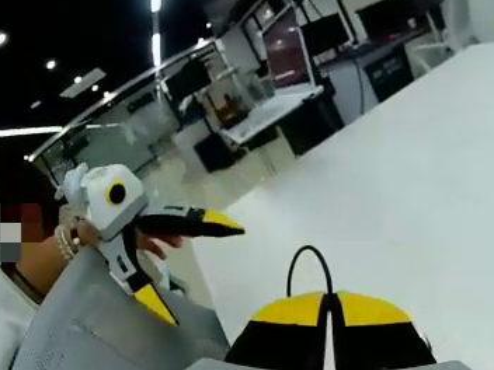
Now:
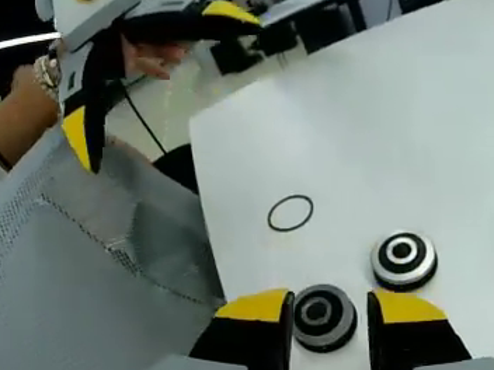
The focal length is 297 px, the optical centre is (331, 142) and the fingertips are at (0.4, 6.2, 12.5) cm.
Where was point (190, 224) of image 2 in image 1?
[211, 339]
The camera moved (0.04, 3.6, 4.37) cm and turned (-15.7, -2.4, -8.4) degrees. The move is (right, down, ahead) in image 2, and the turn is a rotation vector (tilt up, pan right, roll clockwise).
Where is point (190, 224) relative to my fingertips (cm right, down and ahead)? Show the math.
Same point in image 1: (211, 339)
Lens distortion: too large to triangulate
Depth ≈ 30.6 cm
Right of the camera ≈ -16.2 cm
Down from the camera ≈ 9.5 cm
From the fingertips = (right, down, depth) - fingertips = (-16.2, 9.5, 30.6) - (0.4, 6.2, 12.5) = (-16.6, 3.3, 18.1) cm
Between the fingers? no
